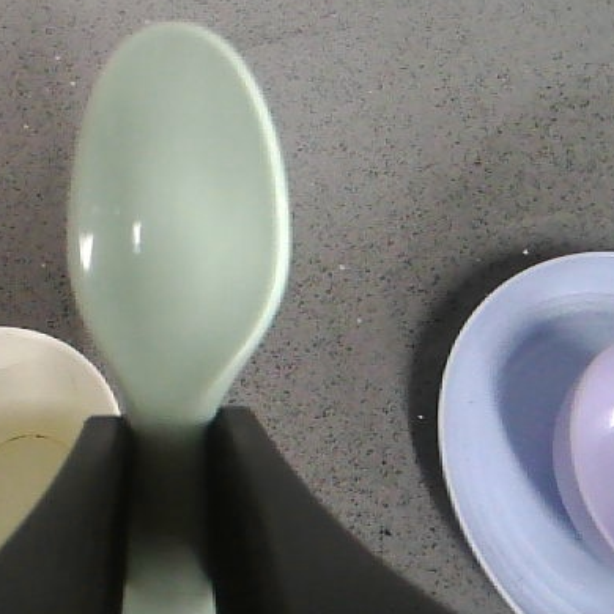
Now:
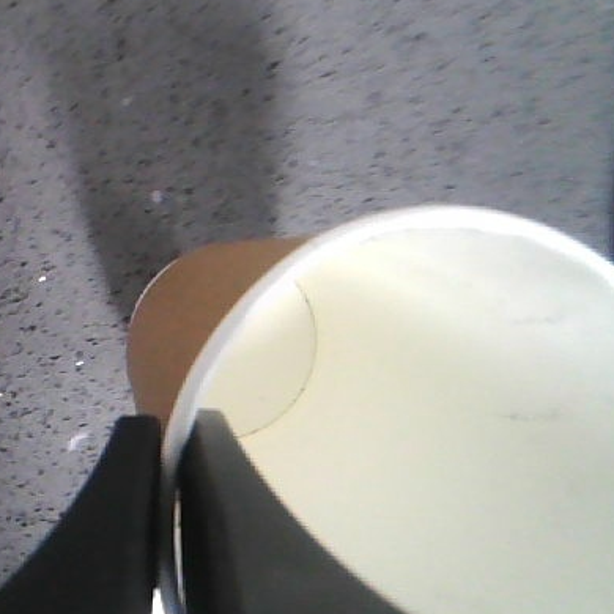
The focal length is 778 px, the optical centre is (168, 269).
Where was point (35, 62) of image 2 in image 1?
[12, 318]
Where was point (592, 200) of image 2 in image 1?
[388, 399]
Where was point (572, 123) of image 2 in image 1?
[368, 349]
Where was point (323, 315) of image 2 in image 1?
hidden
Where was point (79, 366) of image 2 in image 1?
hidden
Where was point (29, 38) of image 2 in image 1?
[9, 305]
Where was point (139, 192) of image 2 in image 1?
hidden
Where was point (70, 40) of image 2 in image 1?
[35, 305]
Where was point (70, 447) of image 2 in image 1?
hidden
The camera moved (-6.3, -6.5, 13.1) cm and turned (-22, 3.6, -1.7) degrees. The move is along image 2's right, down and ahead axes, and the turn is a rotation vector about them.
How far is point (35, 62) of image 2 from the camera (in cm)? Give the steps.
Match in image 1: (12, 318)
Lens distortion: small
Without the rotation = (12, 318) rotated by (22, -3.6, 1.7) degrees = (-47, 3)
Shift in x = -47 − 35 = -82 px
Pixels from centre = -47 − 168 = -215 px
Depth = (focal length × move right − pixels from centre × move ahead) / shift = (778 × (-6.3) − (-215) × 13.1) / (-82) = (-4901.4 − (-2816.5)) / (-82) = -2084.9 / (-82) = 25.4 cm
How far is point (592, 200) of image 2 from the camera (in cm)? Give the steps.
Match in image 1: (388, 399)
Lens distortion: small
Without the rotation = (388, 399) rotated by (22, -3.6, 1.7) degrees = (338, 102)
Shift in x = 338 − 592 = -254 px
Pixels from centre = 338 − 168 = 170 px
Depth = (focal length × move right − pixels from centre × move ahead) / shift = (778 × (-6.3) − 170 × 13.1) / (-254) = (-4901.4 − 2227) / (-254) = -7128.4 / (-254) = 28.1 cm
